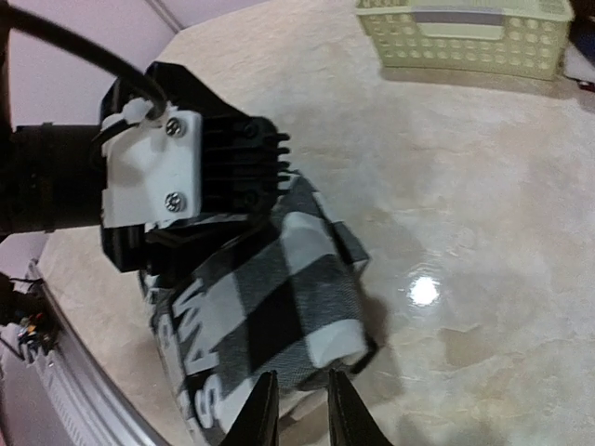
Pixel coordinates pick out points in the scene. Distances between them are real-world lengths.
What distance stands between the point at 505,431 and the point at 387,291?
5.29 inches

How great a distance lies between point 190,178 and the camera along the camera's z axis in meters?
0.10

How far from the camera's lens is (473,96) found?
0.835 ft

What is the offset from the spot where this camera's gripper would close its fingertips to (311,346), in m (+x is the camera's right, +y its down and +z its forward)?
(0.004, 0.000, 0.034)

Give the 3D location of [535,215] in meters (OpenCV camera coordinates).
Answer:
(0.176, -0.005, 0.191)

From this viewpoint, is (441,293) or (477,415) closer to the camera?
(477,415)

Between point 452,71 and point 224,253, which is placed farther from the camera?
point 452,71

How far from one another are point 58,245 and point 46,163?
1.824 ft

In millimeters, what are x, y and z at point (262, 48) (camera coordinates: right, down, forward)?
(-58, -278, 455)

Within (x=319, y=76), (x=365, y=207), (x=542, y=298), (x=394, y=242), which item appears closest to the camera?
(x=542, y=298)

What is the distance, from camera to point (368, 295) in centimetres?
22.7

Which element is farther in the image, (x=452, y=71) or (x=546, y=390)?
(x=452, y=71)

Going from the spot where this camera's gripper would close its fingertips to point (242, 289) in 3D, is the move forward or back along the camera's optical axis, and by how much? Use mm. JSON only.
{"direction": "forward", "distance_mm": 85}

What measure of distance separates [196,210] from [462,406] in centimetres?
19.7

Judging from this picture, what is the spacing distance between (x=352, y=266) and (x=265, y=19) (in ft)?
1.66

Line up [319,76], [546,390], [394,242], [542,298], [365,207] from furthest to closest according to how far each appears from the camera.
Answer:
[319,76] → [365,207] → [394,242] → [542,298] → [546,390]

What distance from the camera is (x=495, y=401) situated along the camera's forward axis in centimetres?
15.5

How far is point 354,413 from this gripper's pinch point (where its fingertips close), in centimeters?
3.0

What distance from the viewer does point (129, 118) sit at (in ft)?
0.33

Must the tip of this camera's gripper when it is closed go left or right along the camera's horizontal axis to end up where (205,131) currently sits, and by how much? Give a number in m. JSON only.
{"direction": "left", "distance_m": 0.033}

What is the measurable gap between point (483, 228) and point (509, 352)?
9.2cm

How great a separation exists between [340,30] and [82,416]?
25.27 inches

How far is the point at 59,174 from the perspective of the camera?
0.387 ft

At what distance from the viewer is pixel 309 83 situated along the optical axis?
362 millimetres

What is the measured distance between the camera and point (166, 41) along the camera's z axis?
2.446 ft

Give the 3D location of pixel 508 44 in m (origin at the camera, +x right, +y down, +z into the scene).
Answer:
(0.187, -0.159, 0.210)

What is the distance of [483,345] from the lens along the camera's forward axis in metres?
0.17
